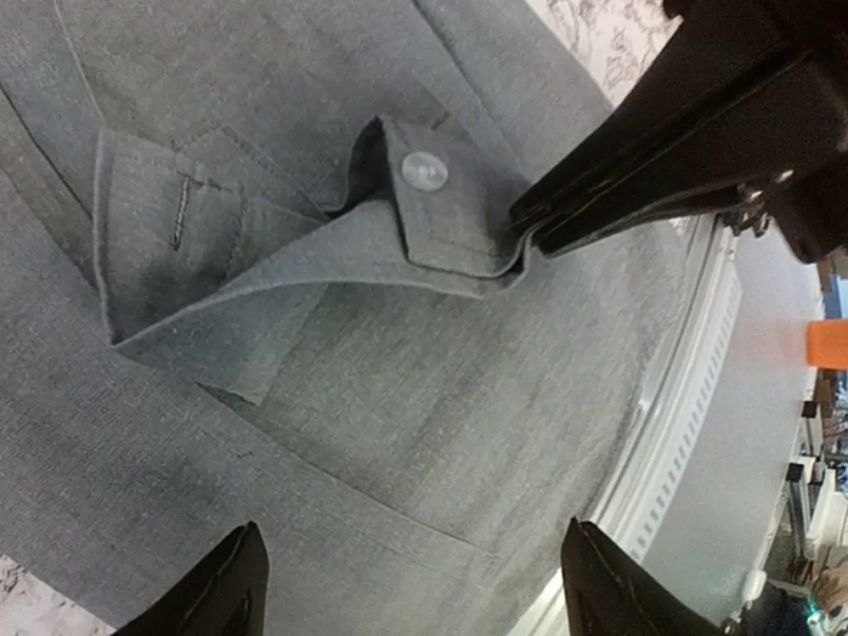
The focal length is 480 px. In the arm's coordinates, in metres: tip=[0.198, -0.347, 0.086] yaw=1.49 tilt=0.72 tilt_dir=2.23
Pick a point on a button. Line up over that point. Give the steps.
Button: pixel (424, 171)
Going straight down, the gripper lands at: (302, 468)
Error right in the image ≈ 0.014 m
Error up in the image ≈ 0.086 m
Image right, in the arm's axes = (cos(yaw), sin(yaw)) = (cos(1.49), sin(1.49)) = (0.081, 0.997)
Image up, in the arm's axes = (-sin(yaw), cos(yaw)) = (-0.997, 0.081)
Move = error right × image right + error up × image up = 0.014 × (0.081, 0.997) + 0.086 × (-0.997, 0.081) = (-0.085, 0.021) m
New position = tip + move = (0.198, -0.347) + (-0.085, 0.021) = (0.113, -0.326) m
Length of the move = √((-0.085)² + 0.021²) = 0.088 m
Lined up to begin with (within 0.02 m)? 0.088 ≥ 0.02, so no
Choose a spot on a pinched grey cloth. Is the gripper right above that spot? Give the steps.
Pinched grey cloth: pixel (307, 338)
Going straight down, the gripper lands at: (302, 468)
Error right in the image ≈ 0.005 m
Error up in the image ≈ 0.044 m
Image right, in the arm's axes = (cos(yaw), sin(yaw)) = (cos(1.49), sin(1.49)) = (0.081, 0.997)
Image up, in the arm's axes = (-sin(yaw), cos(yaw)) = (-0.997, 0.081)
Move = error right × image right + error up × image up = 0.005 × (0.081, 0.997) + 0.044 × (-0.997, 0.081) = (-0.043, 0.009) m
New position = tip + move = (0.198, -0.347) + (-0.043, 0.009) = (0.155, -0.338) m
Length of the move = √((-0.043)² + 0.009²) = 0.044 m
Lined up (within 0.02 m)? 0.044 ≥ 0.02, so no
